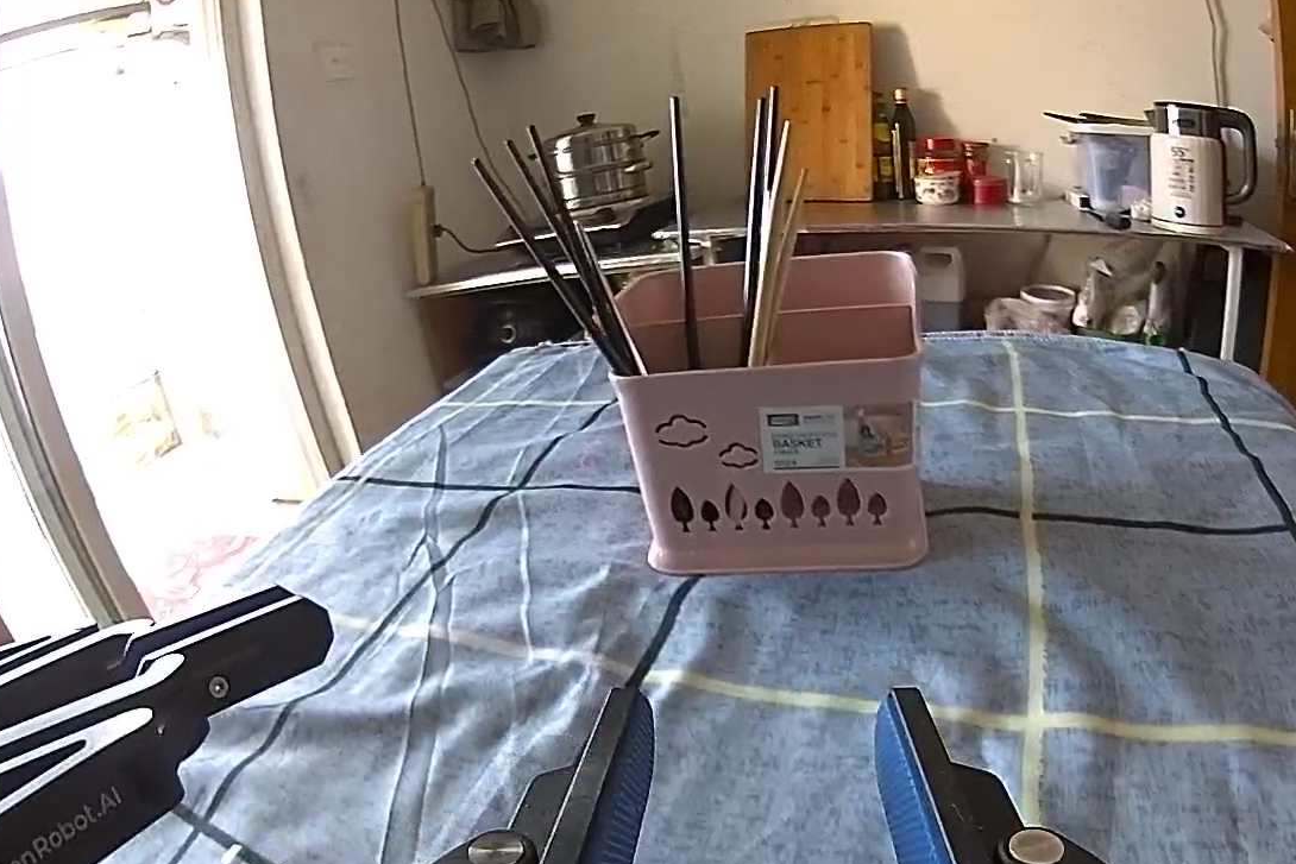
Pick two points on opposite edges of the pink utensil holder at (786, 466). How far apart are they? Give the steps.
True size ≈ 13.8 cm
Edge pixels: (624, 419), (918, 409)
Size in the image = √((918 - 624)² + (419 - 409)²) = 294 px
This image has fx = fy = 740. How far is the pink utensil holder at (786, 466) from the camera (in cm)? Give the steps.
Depth = focal length · true size / size in the image = 740 · 13.8 / 294 = 34.7 cm
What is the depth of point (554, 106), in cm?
167.8
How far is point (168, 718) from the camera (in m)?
0.109
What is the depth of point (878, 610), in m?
0.336
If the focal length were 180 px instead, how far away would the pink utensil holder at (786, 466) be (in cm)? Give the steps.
Depth = focal length · true size / size in the image = 180 · 13.8 / 294 = 8.4 cm
